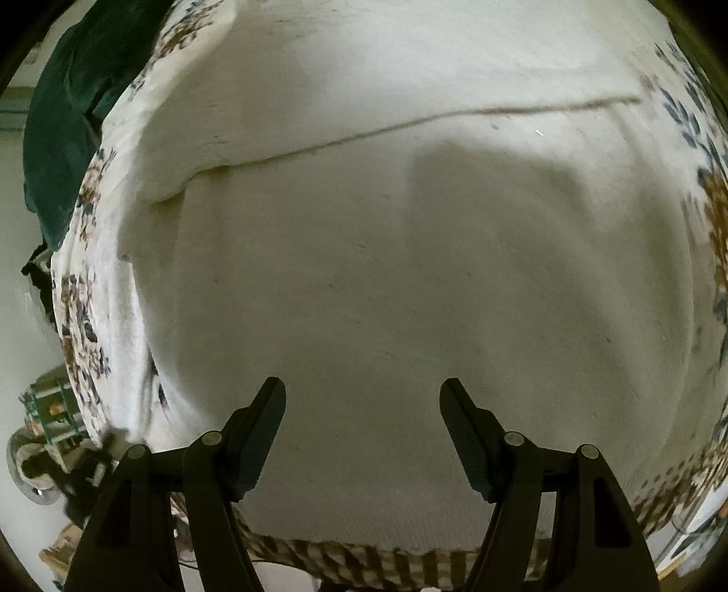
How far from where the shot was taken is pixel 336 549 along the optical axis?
0.435ft

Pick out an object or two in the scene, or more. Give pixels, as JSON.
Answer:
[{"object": "white towel-like cloth", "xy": [387, 273]}]

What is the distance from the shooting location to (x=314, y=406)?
142 mm
